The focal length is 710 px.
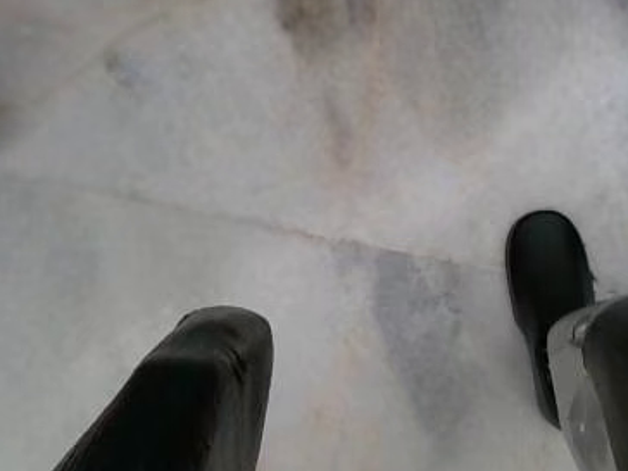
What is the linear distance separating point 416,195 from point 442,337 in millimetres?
129

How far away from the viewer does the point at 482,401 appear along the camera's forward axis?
60.7cm

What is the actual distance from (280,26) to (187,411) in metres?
0.611

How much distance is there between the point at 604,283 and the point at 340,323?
23.8 cm

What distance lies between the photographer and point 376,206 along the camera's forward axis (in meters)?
0.626

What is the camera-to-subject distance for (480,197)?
60.8cm

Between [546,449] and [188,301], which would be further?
[188,301]

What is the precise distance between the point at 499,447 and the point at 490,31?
1.210 feet

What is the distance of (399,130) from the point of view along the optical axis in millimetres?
622

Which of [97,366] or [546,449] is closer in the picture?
[546,449]

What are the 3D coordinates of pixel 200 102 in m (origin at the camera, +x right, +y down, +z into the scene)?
(-0.102, -0.121, 0.660)

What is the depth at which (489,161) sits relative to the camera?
60.6 cm

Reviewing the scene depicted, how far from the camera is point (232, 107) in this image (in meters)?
0.653

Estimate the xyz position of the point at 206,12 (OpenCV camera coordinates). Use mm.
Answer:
(-96, -201, 659)

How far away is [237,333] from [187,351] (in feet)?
0.034

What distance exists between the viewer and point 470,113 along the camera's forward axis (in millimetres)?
609

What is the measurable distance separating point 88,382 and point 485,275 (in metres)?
0.394

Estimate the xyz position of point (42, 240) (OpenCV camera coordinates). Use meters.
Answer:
(-0.260, 0.006, 0.698)

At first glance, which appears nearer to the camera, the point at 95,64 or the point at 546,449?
the point at 546,449

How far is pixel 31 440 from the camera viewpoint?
0.703 meters

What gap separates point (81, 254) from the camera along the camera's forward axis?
27.10 inches
